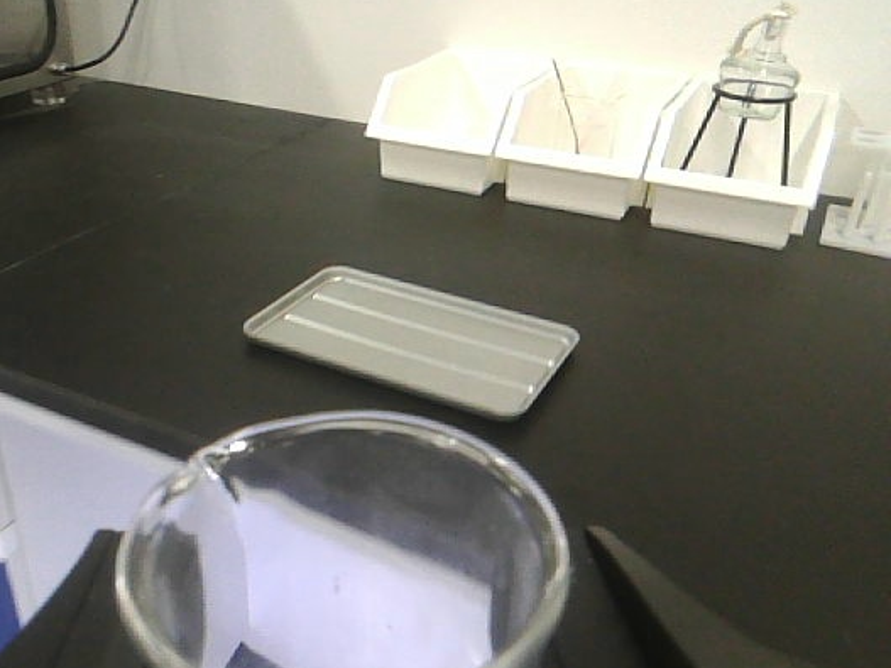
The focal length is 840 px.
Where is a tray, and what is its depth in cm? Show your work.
Pixel: (479, 357)
Edges: (275, 302), (550, 377)
Size in pixels = √((550 − 275)² + (377 − 302)²) = 285 px
Physical size ≈ 23.7 cm
Depth = focal length × physical size ÷ size in pixels = 840 × 23.7 ÷ 285 = 69.9 cm
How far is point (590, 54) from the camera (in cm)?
105.5
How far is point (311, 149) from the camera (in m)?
1.120
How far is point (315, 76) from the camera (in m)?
1.250
